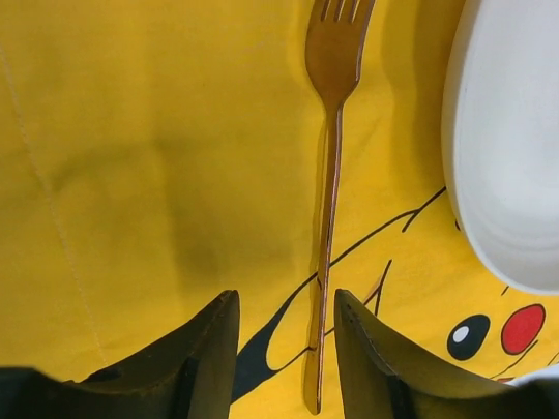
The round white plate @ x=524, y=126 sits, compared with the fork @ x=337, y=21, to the right in the photo.
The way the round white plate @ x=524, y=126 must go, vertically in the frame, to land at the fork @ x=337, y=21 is up.
